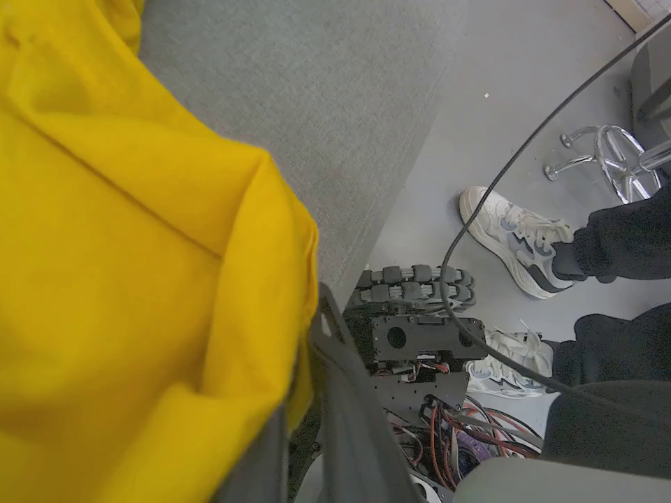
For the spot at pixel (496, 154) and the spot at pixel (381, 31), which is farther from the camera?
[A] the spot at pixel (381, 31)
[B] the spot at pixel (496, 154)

B

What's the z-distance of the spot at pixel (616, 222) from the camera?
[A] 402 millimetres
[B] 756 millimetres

B

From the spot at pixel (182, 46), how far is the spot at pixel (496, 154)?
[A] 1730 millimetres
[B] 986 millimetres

B

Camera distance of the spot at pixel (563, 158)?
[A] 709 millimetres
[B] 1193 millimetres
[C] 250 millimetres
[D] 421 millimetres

B

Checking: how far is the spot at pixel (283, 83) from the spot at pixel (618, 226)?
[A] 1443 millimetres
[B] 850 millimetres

B

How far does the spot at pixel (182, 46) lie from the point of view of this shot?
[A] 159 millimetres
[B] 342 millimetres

A

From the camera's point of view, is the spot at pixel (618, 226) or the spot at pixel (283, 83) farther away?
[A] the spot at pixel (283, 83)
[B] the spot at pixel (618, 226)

B

